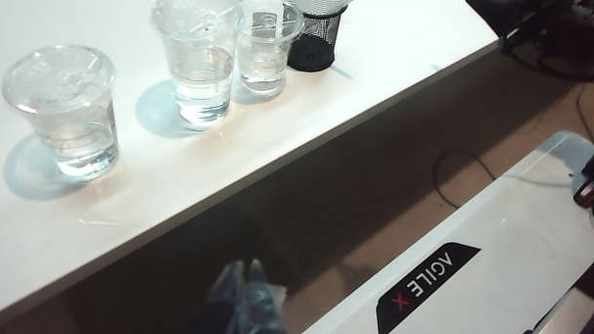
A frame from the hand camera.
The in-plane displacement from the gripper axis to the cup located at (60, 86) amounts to 8.1in left and 4.2in down.
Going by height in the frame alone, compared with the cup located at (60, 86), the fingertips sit lower.
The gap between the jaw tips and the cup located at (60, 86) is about 15.0in.
